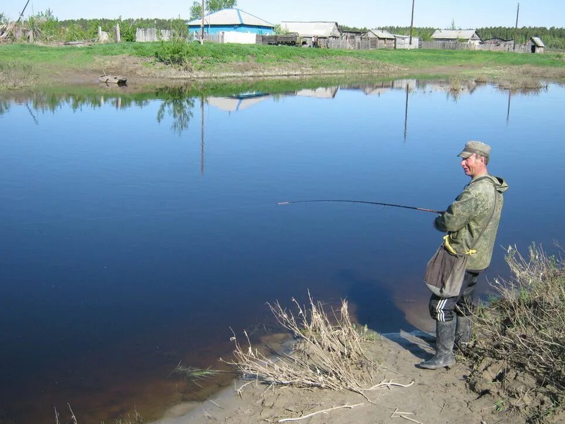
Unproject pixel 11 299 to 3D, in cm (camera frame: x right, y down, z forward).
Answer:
(-304, 98, 686)

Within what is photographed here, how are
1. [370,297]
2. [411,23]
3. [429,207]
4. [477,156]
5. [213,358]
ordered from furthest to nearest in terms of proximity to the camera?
[411,23], [429,207], [370,297], [213,358], [477,156]

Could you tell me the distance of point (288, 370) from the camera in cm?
480

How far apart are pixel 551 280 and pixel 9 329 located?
530 cm

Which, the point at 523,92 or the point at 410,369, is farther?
the point at 523,92

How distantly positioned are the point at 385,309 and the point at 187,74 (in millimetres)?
32125

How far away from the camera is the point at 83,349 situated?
5919mm

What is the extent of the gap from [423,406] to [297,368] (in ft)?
3.63

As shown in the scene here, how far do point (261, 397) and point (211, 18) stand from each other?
67713 mm

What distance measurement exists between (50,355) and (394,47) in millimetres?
76506

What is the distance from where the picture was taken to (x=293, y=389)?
4790mm

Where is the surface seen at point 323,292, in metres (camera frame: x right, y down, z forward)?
(0.48, 0.96, 7.25)

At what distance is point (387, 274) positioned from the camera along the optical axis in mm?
7802

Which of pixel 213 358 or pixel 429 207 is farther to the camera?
pixel 429 207

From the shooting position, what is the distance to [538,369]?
446 cm

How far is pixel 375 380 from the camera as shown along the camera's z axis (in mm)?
4824

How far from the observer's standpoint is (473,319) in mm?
5363

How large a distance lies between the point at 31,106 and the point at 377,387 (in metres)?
20.4

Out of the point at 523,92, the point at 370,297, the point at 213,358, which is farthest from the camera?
the point at 523,92

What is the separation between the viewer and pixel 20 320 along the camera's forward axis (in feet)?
21.1

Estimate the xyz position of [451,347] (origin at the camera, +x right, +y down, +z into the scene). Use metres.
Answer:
(1.38, 1.10, 4.98)

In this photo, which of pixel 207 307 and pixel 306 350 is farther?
pixel 207 307

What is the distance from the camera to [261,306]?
269 inches
